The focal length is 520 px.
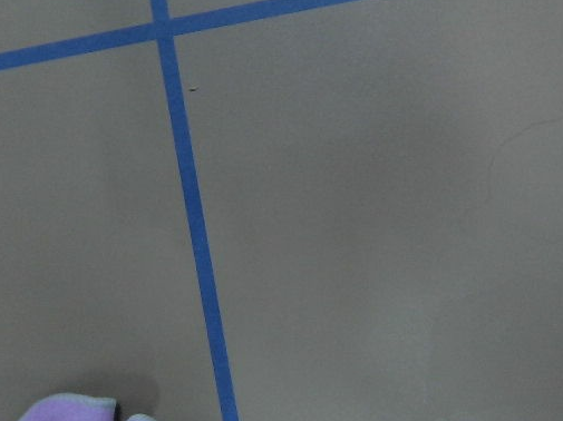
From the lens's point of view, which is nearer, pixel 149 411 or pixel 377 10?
pixel 377 10

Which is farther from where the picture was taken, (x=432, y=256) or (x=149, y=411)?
(x=149, y=411)

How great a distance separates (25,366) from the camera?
0.326m

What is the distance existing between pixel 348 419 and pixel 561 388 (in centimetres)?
12.6

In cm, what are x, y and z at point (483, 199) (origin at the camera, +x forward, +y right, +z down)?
(29.4, 11.7, -0.6)

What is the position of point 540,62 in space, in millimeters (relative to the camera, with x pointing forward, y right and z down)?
(287, 146, -84)

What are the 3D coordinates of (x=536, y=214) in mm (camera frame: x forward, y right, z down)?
(291, 147, 2)

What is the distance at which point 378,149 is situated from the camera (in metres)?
0.299

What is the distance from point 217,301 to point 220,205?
58 millimetres

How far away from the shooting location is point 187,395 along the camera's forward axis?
316mm

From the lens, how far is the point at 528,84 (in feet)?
0.945

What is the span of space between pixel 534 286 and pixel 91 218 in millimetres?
266

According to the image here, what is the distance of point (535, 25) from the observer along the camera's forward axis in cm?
28.6

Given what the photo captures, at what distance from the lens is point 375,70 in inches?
11.68

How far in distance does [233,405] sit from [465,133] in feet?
0.699

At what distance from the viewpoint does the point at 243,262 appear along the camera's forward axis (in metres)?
0.310

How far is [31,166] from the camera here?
0.320 meters

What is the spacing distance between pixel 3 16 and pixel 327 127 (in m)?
0.206

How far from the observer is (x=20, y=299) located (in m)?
0.325

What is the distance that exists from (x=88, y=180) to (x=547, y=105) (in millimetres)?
272
